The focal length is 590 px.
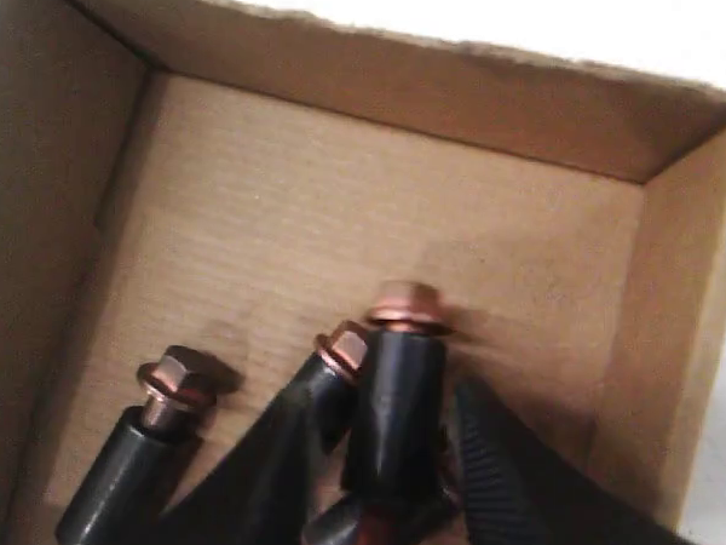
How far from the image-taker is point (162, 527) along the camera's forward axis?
74 millimetres

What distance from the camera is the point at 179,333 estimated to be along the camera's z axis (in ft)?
0.550

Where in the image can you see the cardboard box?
(407, 92)

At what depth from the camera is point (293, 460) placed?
3.48 inches

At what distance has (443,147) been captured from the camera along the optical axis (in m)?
0.158

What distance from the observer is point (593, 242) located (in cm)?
15.0

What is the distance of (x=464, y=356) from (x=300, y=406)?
6.1cm

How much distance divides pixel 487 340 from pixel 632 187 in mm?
53

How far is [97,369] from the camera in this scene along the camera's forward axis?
0.561ft

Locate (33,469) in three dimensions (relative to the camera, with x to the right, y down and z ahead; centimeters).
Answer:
(-9.2, 5.5, 17.2)

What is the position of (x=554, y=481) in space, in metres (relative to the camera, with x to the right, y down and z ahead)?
(0.026, 0.028, 0.081)

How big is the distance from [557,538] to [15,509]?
16.2 centimetres

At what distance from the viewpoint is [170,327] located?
168 millimetres

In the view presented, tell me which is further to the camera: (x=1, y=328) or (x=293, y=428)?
(x=1, y=328)

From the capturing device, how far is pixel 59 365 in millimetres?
173

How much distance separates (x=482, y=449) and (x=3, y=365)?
12.9 cm

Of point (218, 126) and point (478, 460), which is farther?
point (218, 126)
